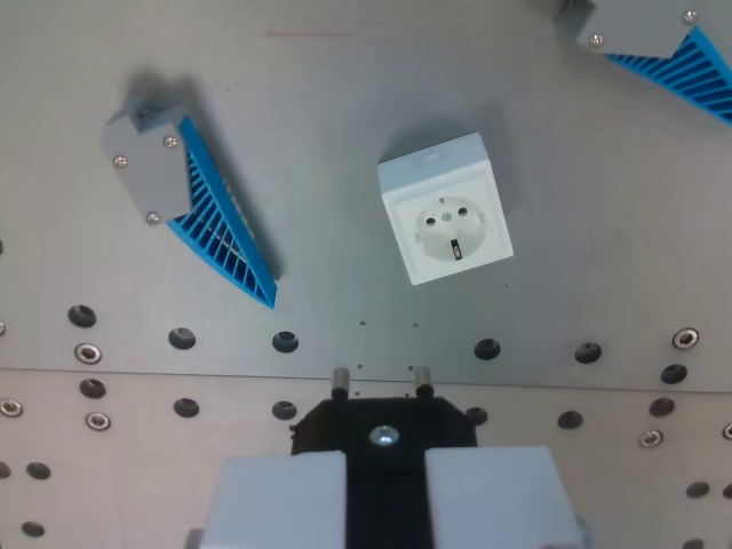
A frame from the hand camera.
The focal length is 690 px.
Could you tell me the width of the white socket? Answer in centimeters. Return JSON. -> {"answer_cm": 6.0}
